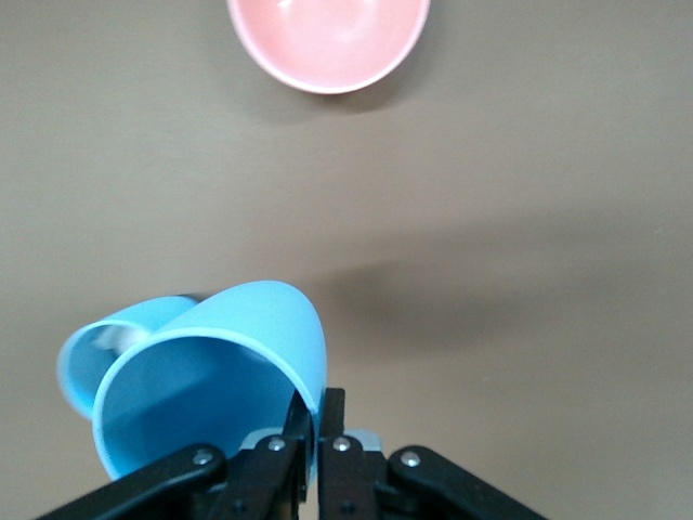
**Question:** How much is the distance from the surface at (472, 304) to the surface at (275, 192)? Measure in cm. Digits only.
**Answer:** 20.3

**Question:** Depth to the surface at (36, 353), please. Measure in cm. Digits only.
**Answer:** 38.6

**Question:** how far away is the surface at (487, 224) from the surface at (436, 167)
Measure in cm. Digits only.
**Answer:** 6.8

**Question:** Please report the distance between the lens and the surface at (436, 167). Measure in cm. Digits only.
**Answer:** 35.7

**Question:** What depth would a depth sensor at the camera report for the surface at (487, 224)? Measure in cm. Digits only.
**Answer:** 36.7

